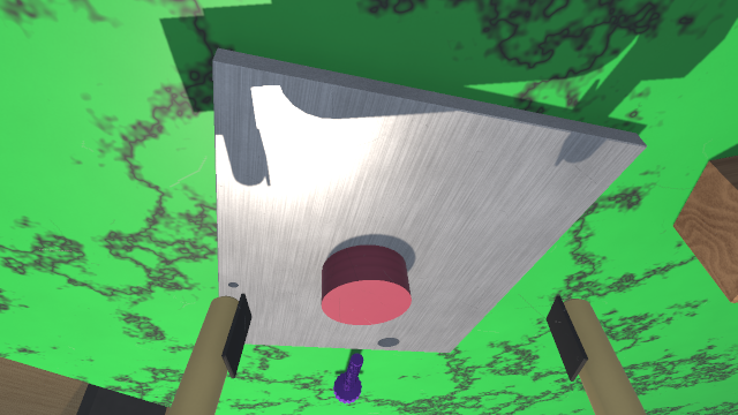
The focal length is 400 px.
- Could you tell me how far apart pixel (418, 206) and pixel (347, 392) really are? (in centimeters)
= 22.1
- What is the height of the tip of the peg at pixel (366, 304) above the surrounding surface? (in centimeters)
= 2.0
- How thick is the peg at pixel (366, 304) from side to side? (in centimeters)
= 4.6
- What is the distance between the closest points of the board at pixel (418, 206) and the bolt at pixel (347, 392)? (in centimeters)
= 1.1
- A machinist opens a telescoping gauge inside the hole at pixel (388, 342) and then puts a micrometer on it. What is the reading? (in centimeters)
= 1.6
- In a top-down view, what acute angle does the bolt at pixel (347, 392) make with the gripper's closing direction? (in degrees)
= 81
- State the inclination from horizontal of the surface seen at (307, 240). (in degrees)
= 0
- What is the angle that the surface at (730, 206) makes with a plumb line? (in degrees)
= 0
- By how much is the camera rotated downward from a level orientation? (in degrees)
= 42
